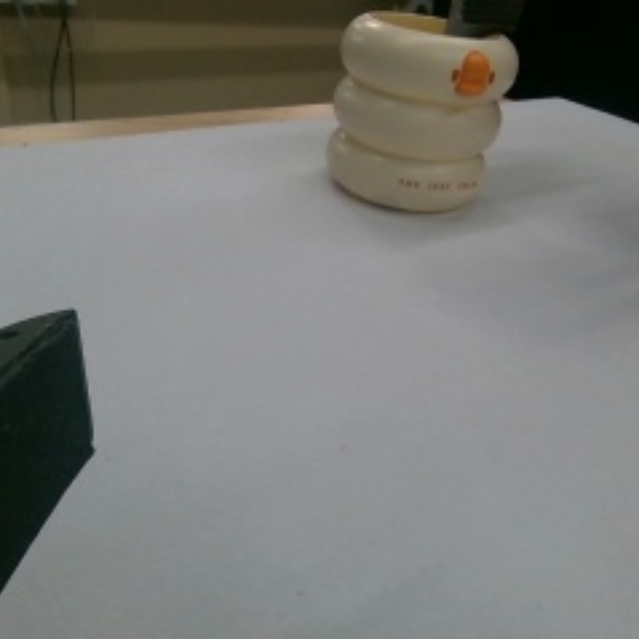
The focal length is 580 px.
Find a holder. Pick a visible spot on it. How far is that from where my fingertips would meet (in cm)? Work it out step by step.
Where the fingertips would meet: pixel (364, 331), depth ≈ 11.2 cm
Holder: pixel (423, 113), depth ≈ 32.1 cm
Ahead = object depth - fingertip depth = 32.1 - 11.2 = 20.9 cm
Right of the fingertips ≈ 5.1 cm
Down from the fingertips ≈ -11.7 cm
Total distance = √(ahead² + right² + down²) = √(20.9² + 5.1² + (-11.7)²) = 24.5 cm
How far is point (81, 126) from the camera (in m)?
0.461
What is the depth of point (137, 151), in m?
0.396
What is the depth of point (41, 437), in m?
0.080
